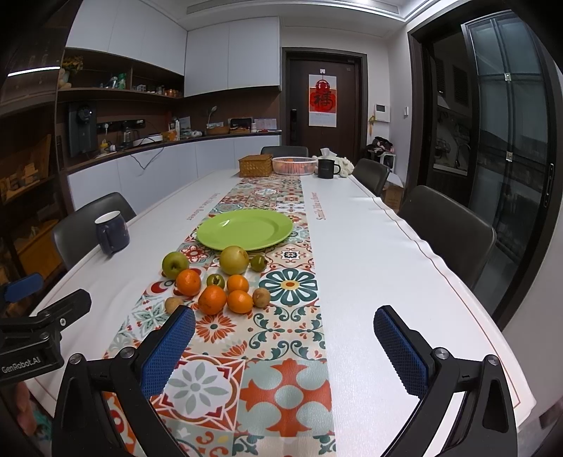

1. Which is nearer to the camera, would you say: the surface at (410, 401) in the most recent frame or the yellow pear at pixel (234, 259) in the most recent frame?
surface at (410, 401) in the most recent frame
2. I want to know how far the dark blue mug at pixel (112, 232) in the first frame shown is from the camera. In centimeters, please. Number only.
39.5
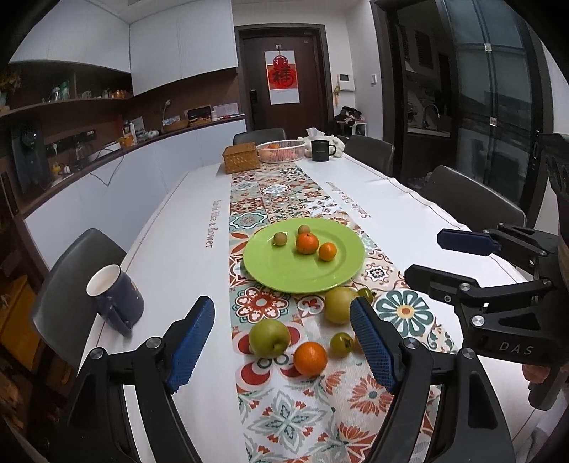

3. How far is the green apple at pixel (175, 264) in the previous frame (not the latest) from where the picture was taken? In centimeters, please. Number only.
32.3
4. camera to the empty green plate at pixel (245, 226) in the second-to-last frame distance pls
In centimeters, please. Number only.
51.7
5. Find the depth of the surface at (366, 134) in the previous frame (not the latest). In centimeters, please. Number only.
212.7
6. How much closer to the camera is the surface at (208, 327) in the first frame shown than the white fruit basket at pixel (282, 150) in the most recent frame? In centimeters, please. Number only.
69.3
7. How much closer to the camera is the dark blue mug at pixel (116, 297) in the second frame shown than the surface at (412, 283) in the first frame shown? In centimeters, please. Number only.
7.5
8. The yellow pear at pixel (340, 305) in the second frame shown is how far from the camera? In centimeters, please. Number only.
25.4
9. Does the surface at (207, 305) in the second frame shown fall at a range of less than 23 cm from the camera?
yep
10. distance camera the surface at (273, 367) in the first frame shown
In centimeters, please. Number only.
20.9
